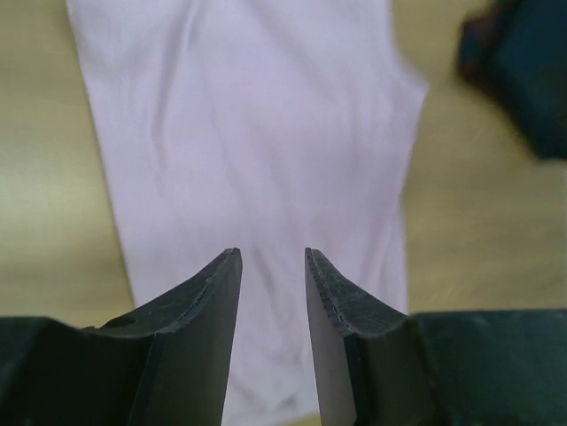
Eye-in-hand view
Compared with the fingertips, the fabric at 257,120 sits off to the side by 1.9cm left.
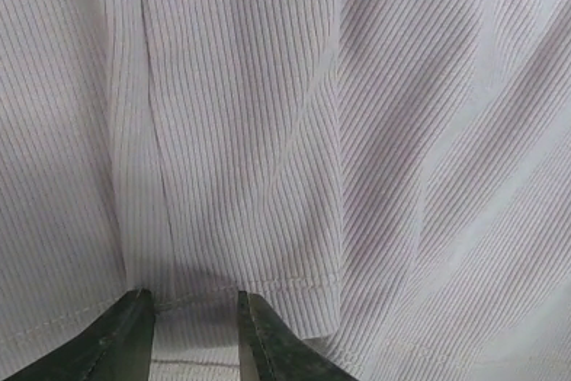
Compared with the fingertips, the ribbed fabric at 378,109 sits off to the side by 4.8cm right.
